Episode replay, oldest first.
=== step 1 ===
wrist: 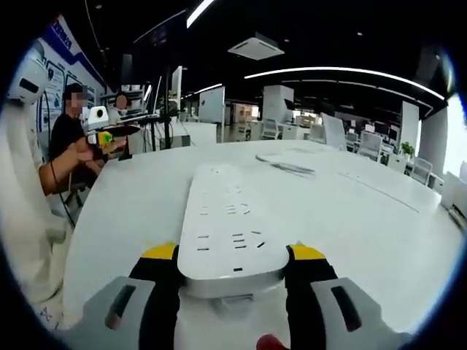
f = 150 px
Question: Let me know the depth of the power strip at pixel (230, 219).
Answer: The power strip at pixel (230, 219) sits about 11.7 cm away.

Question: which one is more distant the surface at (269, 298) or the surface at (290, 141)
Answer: The surface at (290, 141) is the more distant one.

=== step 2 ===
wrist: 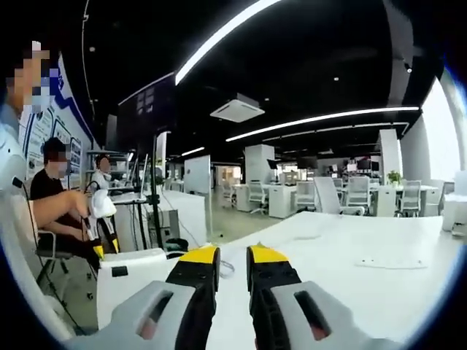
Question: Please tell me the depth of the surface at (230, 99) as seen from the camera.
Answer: Approximately 273.3 cm.

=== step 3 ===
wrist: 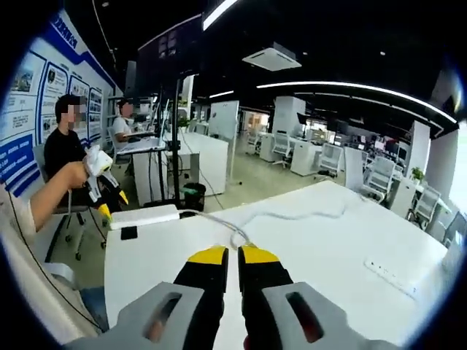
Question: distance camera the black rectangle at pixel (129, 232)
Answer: Its depth is about 32.5 cm.

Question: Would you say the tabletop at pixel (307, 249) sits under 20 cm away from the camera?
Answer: no

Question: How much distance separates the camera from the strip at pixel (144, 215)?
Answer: It's about 39.2 cm away.

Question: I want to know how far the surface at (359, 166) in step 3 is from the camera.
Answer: Roughly 107.1 cm.

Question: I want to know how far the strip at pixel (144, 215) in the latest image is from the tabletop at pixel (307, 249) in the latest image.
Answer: My estimate is 47.0 cm.

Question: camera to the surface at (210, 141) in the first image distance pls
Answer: About 208.0 cm from the camera.

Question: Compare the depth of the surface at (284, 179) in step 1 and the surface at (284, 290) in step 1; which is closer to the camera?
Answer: The surface at (284, 290) in step 1 is the nearer one.

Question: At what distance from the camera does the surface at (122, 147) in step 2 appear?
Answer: The camera is 99.7 cm from the surface at (122, 147) in step 2.

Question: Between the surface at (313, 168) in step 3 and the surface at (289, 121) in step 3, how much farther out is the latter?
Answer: Close to 162.7 cm.

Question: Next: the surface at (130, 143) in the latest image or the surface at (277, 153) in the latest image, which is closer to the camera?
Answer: It looks like the surface at (130, 143) in the latest image is nearer.

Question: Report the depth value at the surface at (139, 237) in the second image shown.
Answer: Roughly 144.3 cm.

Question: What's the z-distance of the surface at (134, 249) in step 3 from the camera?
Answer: Approximately 28.0 cm.

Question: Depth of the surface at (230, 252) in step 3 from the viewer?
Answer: Looks like 33.0 cm.

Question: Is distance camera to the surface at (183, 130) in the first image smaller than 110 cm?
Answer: no

